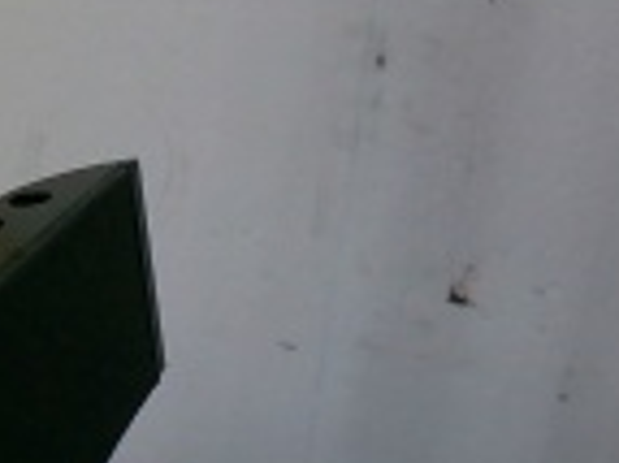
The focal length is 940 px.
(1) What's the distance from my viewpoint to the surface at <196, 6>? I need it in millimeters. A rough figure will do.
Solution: 313 millimeters
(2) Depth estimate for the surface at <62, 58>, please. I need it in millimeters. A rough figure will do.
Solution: 333 millimeters
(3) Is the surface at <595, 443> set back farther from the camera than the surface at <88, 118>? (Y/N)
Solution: N
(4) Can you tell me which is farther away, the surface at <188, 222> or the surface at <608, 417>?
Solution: The surface at <188, 222>
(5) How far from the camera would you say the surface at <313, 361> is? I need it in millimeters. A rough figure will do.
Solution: 303 millimeters
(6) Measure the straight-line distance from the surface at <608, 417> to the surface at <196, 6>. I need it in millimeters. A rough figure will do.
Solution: 182 millimeters
